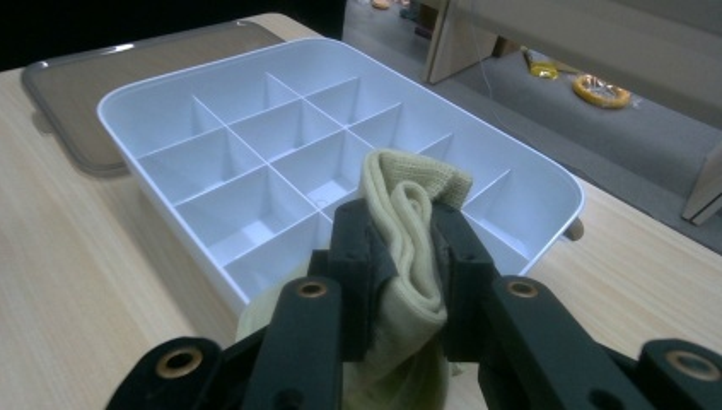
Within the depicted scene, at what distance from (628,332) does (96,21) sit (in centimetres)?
84.3

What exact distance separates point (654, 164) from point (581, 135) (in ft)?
1.107

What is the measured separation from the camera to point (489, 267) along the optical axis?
0.073 meters

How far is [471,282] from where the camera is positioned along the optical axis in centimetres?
7.4

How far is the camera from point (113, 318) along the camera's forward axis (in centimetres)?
24.4

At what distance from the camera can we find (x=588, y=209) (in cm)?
37.3

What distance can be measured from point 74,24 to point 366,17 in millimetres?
2141

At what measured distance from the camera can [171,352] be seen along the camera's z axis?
0.057m

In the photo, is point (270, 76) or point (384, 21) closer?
point (270, 76)

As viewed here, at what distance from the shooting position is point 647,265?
0.331m

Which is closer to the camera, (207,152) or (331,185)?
(207,152)

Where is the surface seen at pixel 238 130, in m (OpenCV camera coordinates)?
(-0.104, -0.063, 0.313)

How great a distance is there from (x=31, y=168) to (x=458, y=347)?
0.402 metres

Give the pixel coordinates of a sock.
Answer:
(408, 257)

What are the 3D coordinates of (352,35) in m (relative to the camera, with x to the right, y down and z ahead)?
(-0.053, -1.036, 2.256)

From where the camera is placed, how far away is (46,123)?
36.3cm

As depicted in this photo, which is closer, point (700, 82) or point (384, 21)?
point (700, 82)

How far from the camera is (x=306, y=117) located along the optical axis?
0.348 meters
